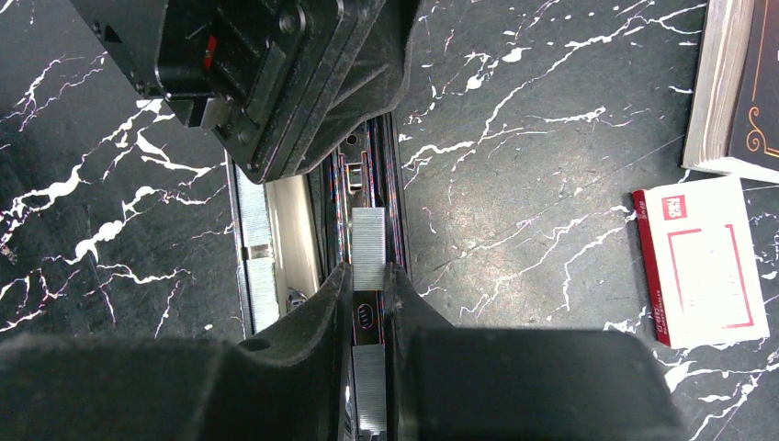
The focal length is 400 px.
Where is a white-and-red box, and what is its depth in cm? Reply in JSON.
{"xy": [694, 222], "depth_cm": 16.6}
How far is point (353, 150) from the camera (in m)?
0.162
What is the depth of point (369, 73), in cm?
11.7
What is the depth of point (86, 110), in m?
0.201
